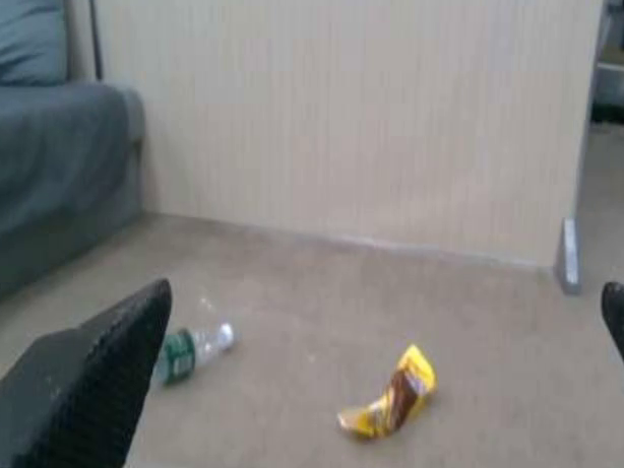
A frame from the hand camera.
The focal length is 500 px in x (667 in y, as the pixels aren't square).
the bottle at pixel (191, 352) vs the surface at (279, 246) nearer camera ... bottle at pixel (191, 352)
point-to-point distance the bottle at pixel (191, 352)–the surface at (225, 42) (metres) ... 0.80
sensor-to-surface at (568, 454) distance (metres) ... 0.72
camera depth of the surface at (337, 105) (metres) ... 1.41
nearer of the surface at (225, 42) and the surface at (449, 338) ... surface at (449, 338)
